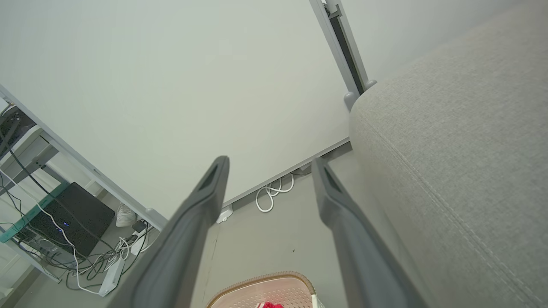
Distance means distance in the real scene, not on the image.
Prompt: What is the Euclidean distance between the point at (386,198) and the point at (478,163)? Round it. Use a full sentence.
Response: As the crow flies, the point at (386,198) to the point at (478,163) is 15 centimeters.

Prompt: Which of the point at (218,189) and the point at (174,196) is the camera farther from? Use a full sentence.
Response: Of the two, the point at (218,189) and the point at (174,196), the farther is the point at (174,196).

Prompt: Checking: how far is the point at (477,131) from my camera right now? Round it. Use a full sentence.
Response: The point at (477,131) lies at roughly 22 centimeters from the camera.

Prompt: Quick one: the point at (386,198) or the point at (478,163), which is farther out from the camera? Use a full sentence.
Response: Between the point at (478,163) and the point at (386,198), the one lying at greater depth is the point at (386,198).

Prompt: Am I right that the point at (183,137) is closer to the camera than the point at (441,143), or not? (Y/N)
Response: N

Prompt: Determine the distance from the point at (218,189) to the point at (477,131). Round it. Use a full sentence.
Response: The straight-line distance between the point at (218,189) and the point at (477,131) is 28 centimeters.

Prompt: How far apart are the point at (174,196) and the point at (183,137) in real space, point to point? Round it. Use a full sentence.
Response: The real-world distance between the point at (174,196) and the point at (183,137) is approximately 30 centimeters.

